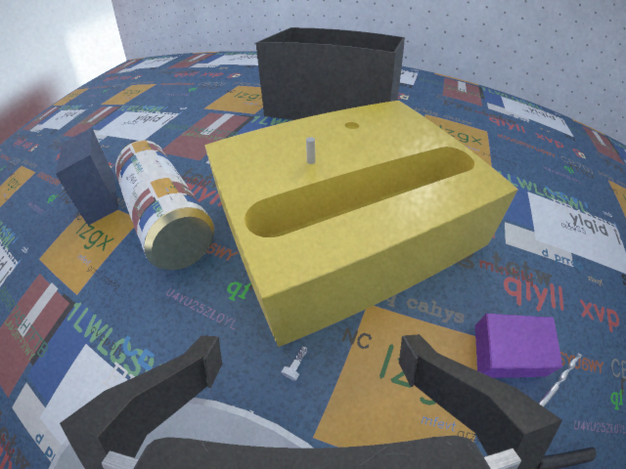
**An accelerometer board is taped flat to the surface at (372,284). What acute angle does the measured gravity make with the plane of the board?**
0 deg.

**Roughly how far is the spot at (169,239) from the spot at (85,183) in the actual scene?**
5 in.

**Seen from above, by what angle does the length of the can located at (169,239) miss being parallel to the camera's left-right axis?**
51 deg.

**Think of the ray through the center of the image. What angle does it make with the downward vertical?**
41 deg.

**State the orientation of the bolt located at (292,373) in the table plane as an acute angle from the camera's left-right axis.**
63 deg.

